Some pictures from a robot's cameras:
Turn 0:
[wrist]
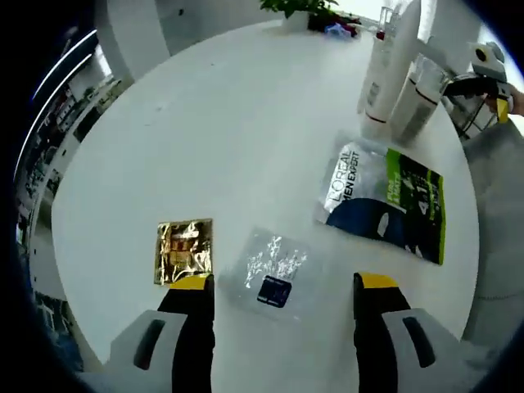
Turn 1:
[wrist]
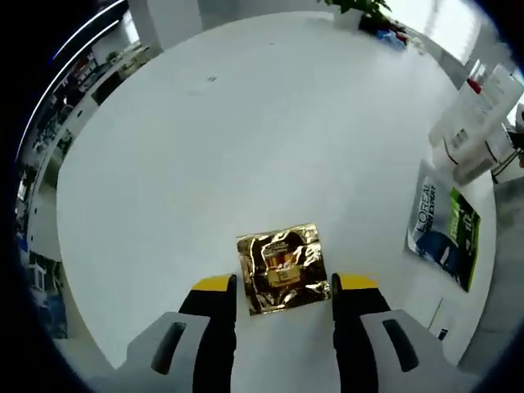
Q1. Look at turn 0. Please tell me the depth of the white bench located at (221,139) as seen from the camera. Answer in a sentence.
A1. The white bench located at (221,139) lies at roughly 18.9cm from the camera.

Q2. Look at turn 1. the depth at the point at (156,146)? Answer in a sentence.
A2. The point at (156,146) has a depth from the camera of 17.2cm.

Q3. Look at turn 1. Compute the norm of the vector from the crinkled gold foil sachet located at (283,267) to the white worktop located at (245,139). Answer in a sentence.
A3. The crinkled gold foil sachet located at (283,267) and the white worktop located at (245,139) are 12.6cm apart.

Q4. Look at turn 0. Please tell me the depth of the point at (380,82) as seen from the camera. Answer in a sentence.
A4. The estimated depth of the point at (380,82) from the camera is 11.5cm.

